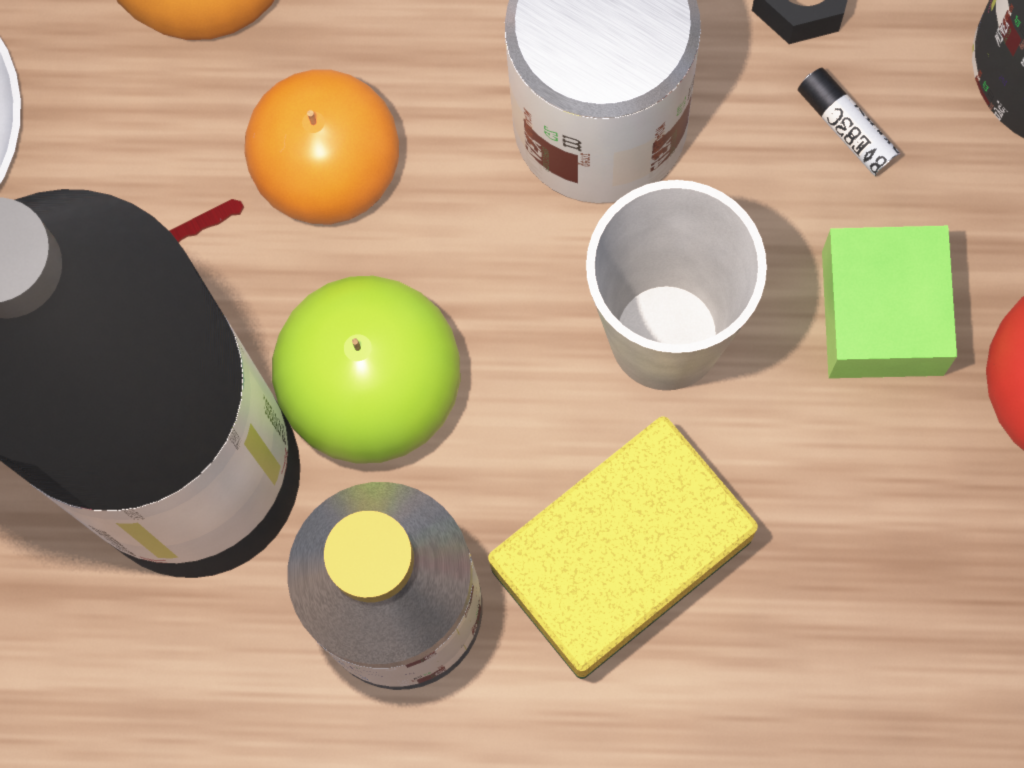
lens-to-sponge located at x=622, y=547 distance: 33.2in
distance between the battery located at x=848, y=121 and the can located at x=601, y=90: 5.6in
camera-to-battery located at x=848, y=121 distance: 35.5in
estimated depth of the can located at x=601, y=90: 31.7in
